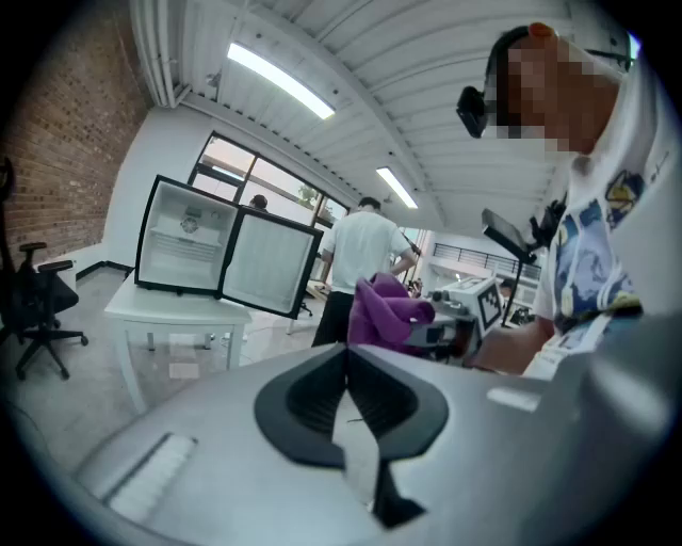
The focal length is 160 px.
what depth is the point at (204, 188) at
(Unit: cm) About 196.2 centimetres.
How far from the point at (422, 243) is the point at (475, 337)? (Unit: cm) About 448.6 centimetres.
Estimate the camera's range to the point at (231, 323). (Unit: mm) About 554 millimetres.
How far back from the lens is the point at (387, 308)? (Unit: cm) About 16.7 centimetres.
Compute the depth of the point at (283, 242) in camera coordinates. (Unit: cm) About 67.9 centimetres.
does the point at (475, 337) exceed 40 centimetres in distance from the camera No.
